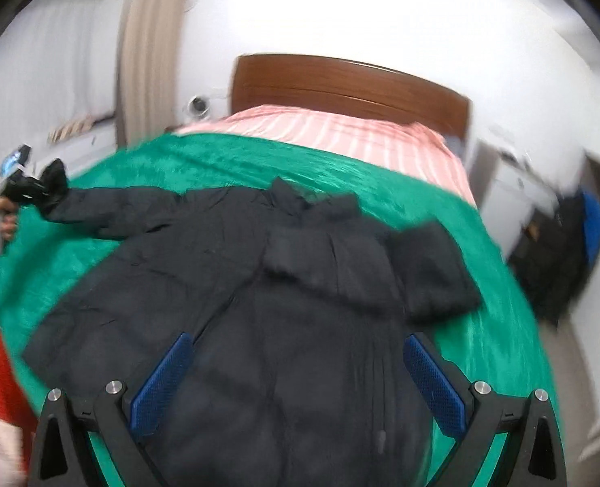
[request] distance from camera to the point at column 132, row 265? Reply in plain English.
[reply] Around 28.7 centimetres.
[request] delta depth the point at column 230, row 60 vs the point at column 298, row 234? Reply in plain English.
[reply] My estimate is 123.3 centimetres.
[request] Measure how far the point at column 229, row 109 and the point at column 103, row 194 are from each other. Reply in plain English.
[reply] Approximately 177.2 centimetres.
